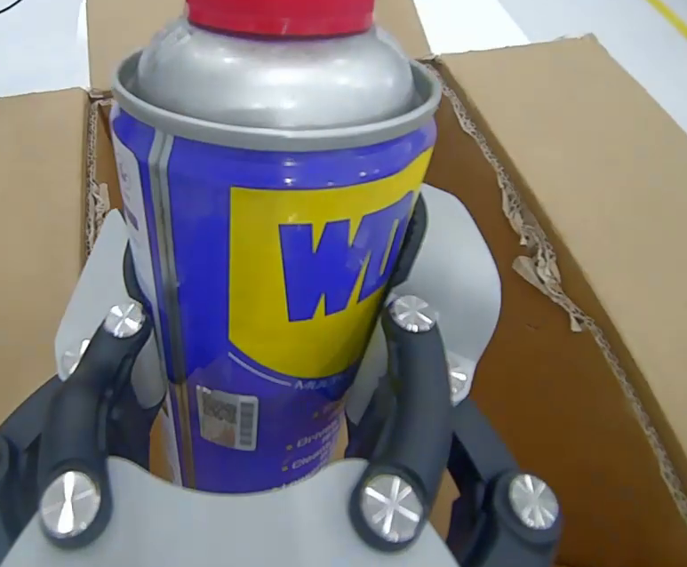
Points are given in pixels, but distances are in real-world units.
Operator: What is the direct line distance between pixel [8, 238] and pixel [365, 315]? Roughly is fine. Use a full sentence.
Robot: Taking depth into account, pixel [8, 238] and pixel [365, 315] are 0.18 m apart.
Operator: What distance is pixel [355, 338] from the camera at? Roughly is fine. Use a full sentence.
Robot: In this image, the depth of pixel [355, 338] is roughly 0.10 m.
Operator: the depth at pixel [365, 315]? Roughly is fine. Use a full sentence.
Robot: Relative to the camera, pixel [365, 315] sits at a depth of 0.10 m.
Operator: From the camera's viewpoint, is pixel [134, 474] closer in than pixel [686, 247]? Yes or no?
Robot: yes
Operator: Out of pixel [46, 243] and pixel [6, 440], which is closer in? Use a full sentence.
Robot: In the comparison between pixel [46, 243] and pixel [6, 440], the closer to the camera is pixel [6, 440].
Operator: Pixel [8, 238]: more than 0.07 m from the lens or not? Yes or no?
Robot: yes
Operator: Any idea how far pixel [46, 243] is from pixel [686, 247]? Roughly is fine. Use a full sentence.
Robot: Pixel [46, 243] and pixel [686, 247] sit about 0.32 m from each other.
